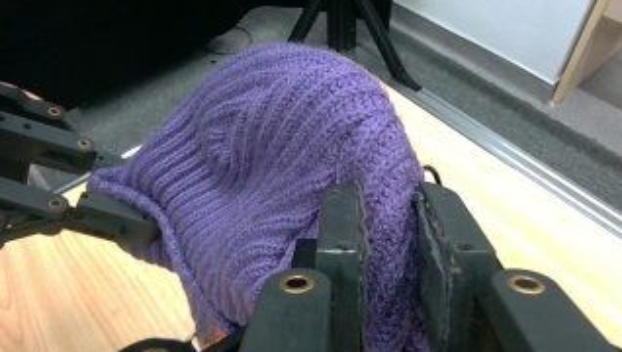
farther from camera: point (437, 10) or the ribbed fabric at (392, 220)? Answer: point (437, 10)
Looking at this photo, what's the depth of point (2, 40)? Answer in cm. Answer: approx. 125cm
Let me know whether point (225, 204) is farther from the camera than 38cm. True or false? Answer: false
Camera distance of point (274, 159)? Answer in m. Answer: approx. 0.15m
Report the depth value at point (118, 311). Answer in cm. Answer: approx. 38cm
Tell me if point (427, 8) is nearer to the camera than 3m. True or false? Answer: true
